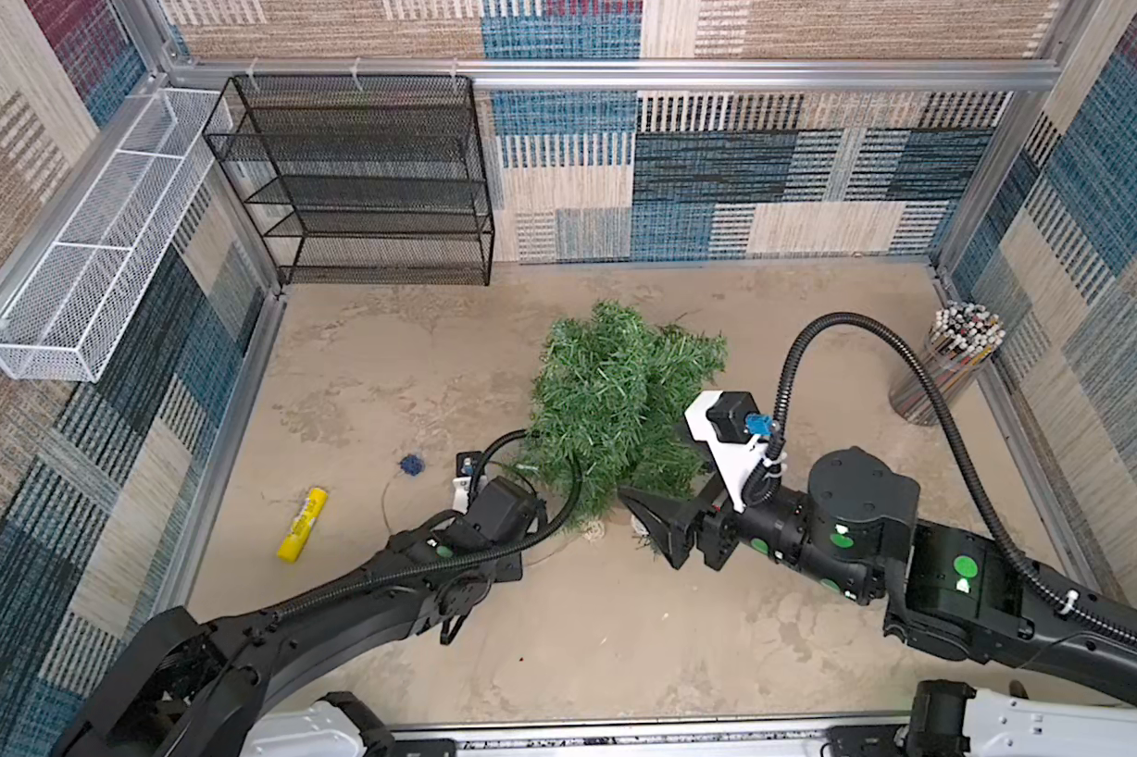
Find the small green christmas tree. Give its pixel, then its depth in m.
(614, 385), 0.641 m
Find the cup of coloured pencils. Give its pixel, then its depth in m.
(956, 341), 0.897 m
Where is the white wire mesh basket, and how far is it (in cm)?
(63, 327), 70.9 cm
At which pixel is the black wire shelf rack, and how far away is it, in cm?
(343, 179), 113.1 cm
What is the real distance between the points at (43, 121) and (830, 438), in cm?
104.2
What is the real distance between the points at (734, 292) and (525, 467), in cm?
54.2
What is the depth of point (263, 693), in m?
0.446
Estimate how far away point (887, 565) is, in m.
0.475
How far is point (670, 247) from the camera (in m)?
1.257
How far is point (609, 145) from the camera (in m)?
1.097
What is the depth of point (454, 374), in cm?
109.1
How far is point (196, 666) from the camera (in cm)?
46.1
